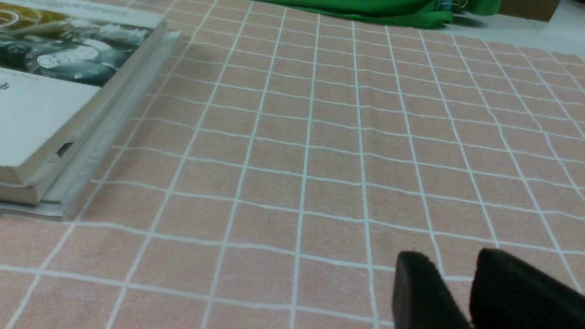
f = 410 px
Give the depth of the spot at pixel (55, 194) relative to the camera.
1) 0.266 m 2) 0.136 m 3) 0.035 m 4) 0.069 m
1
How much distance separates the camera from the spot at pixel (234, 290)?
1) 0.074 m 2) 0.237 m 3) 0.160 m 4) 0.109 m
2
Estimate how far the spot at pixel (145, 219) lies from the spot at pixel (150, 246) in the physical scene.
1) 0.037 m 2) 0.058 m 3) 0.092 m 4) 0.024 m
4
The spot at pixel (208, 257) to the spot at pixel (265, 225), how far?
1) 0.092 m 2) 0.043 m
2
